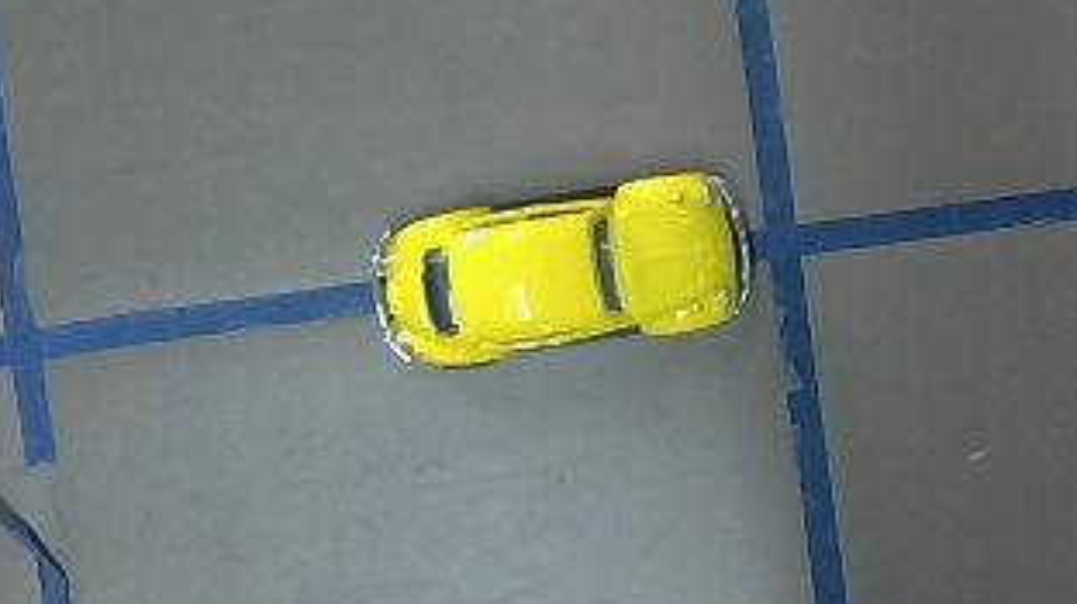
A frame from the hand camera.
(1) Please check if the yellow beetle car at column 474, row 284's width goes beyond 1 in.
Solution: Yes.
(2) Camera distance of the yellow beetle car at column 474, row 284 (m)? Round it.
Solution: 0.46 m.
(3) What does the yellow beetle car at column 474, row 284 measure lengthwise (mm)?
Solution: 113 mm.
